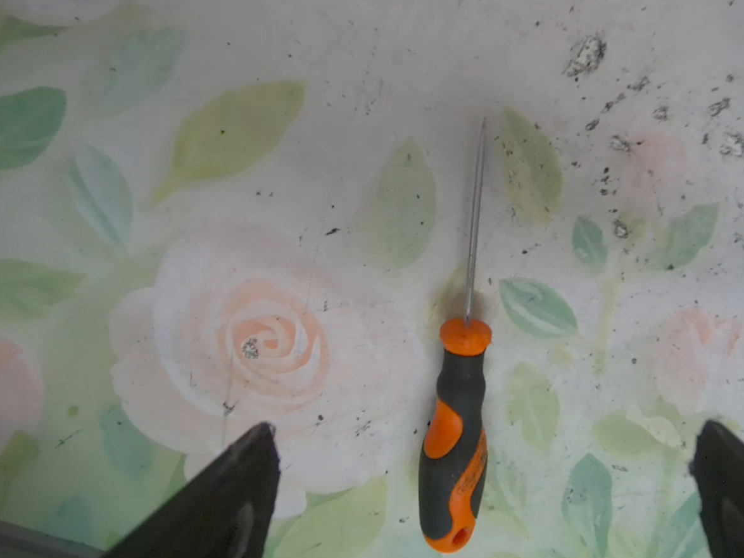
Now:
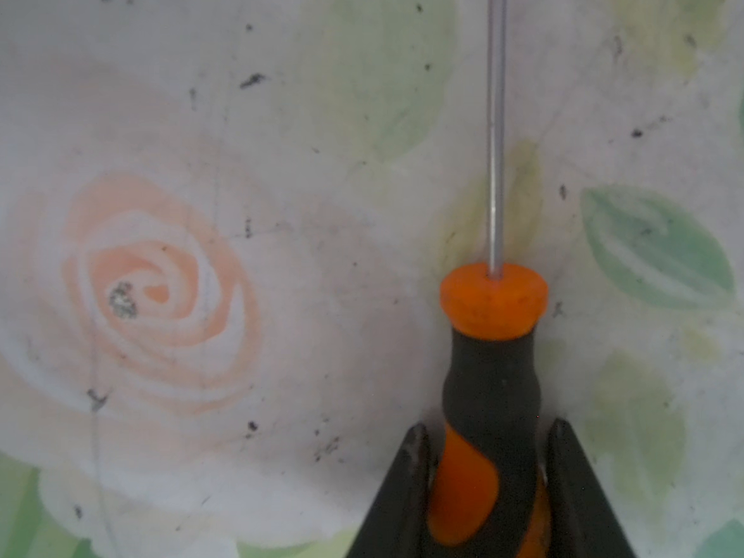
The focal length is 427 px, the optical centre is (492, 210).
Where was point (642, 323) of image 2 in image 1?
[533, 346]
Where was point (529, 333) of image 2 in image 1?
[483, 352]
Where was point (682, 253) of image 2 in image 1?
[550, 309]
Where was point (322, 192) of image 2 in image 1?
[366, 286]
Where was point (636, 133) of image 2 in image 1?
[524, 252]
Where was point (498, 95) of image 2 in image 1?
[456, 235]
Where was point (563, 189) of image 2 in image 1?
[490, 279]
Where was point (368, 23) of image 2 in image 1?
[392, 203]
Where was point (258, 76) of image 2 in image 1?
[335, 229]
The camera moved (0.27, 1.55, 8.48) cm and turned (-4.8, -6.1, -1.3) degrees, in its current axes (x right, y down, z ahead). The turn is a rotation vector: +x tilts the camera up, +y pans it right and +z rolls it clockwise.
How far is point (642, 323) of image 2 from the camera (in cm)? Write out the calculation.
Same point in image 1: (533, 346)
Lens distortion: small, but non-square pixels can throw off triangulation
Depth by eye ≈ 8.9 cm
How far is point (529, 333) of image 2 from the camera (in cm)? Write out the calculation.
Same point in image 1: (483, 352)
Lens distortion: small, but non-square pixels can throw off triangulation
Depth by eye ≈ 8.1 cm
